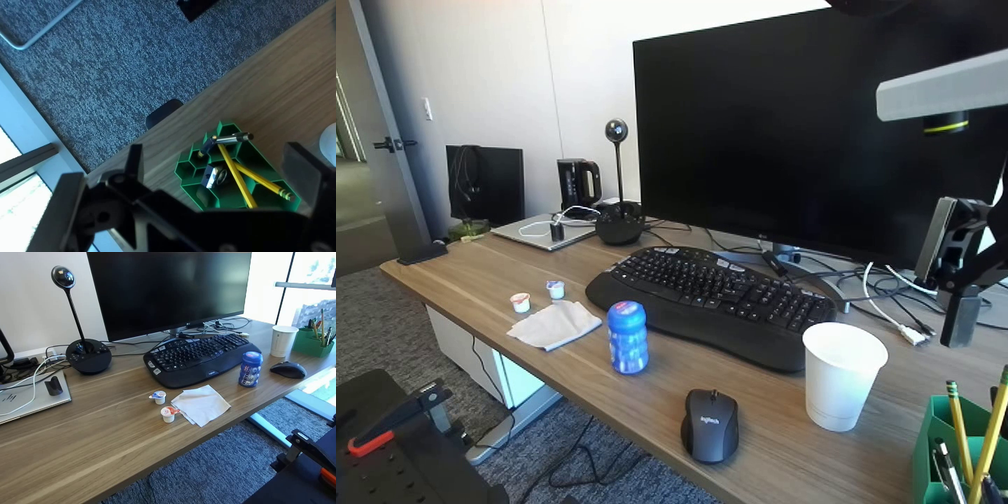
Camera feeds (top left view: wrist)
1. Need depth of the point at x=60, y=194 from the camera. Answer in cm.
Somewhere near 10.2 centimeters.
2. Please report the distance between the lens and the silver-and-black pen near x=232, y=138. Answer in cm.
The camera is 27.6 centimeters from the silver-and-black pen near x=232, y=138.
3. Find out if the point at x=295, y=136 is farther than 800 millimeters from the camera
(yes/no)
no
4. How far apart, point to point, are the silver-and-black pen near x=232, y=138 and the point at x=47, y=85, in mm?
Around 1097 millimeters.
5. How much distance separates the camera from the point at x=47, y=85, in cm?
Looks like 116.2 centimeters.
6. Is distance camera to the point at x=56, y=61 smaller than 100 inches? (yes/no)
yes
